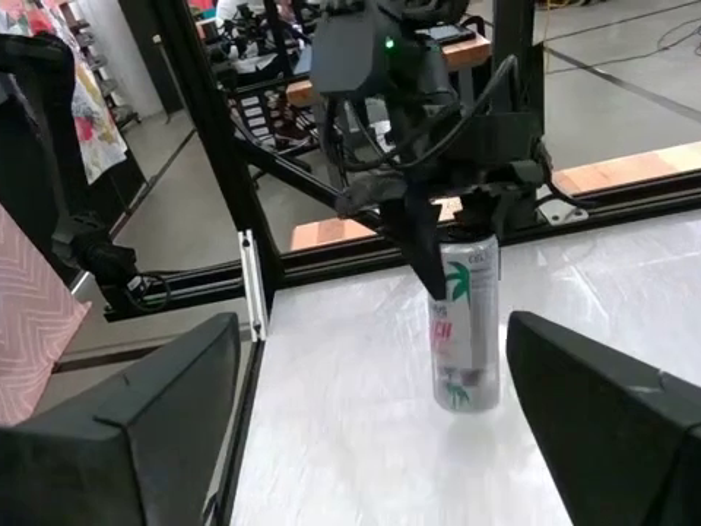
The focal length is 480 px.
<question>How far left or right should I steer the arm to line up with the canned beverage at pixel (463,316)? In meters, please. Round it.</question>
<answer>right by 0.10 meters</answer>
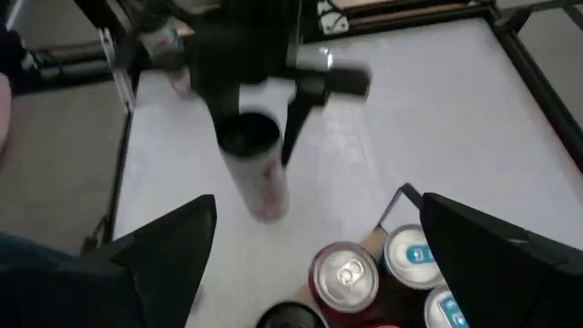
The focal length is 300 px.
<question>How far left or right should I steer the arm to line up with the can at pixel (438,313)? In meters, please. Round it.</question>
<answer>right by 0.10 meters</answer>
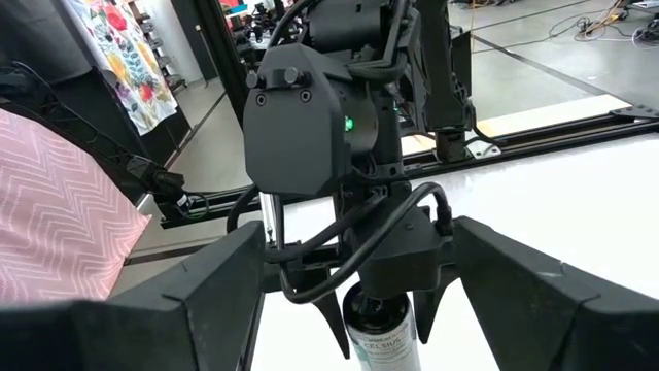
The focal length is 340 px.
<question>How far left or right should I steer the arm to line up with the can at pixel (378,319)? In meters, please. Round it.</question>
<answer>right by 0.03 meters</answer>
